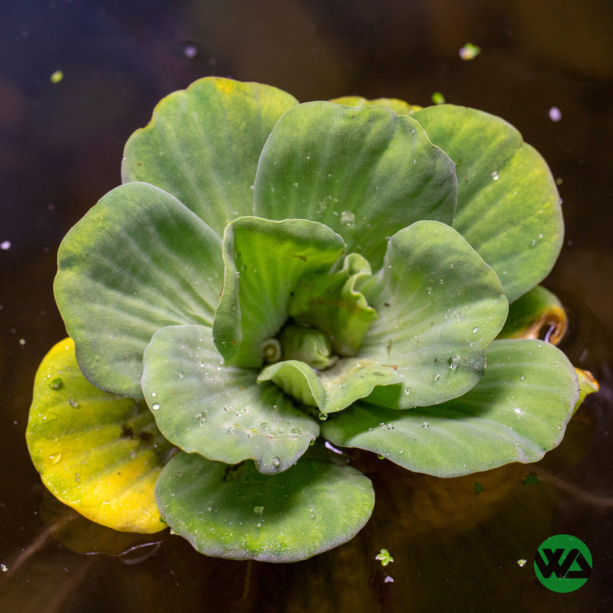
Give me the range from the camera to the yellowing leaf at (93,446). Give it in cm. 17.1
